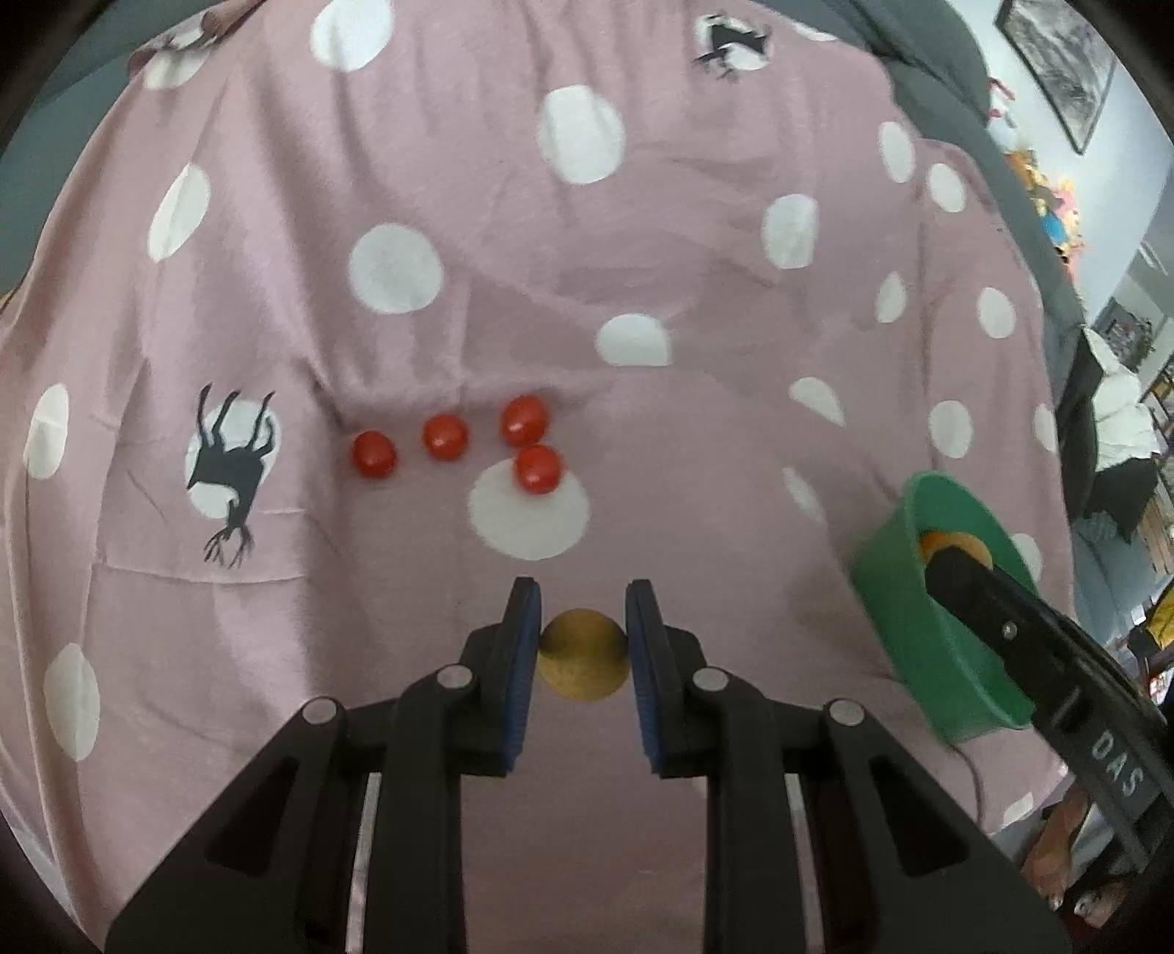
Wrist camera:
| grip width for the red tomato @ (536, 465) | 3cm |
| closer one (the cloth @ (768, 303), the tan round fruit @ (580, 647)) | The tan round fruit |
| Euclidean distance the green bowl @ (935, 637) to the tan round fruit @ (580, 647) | 19cm |
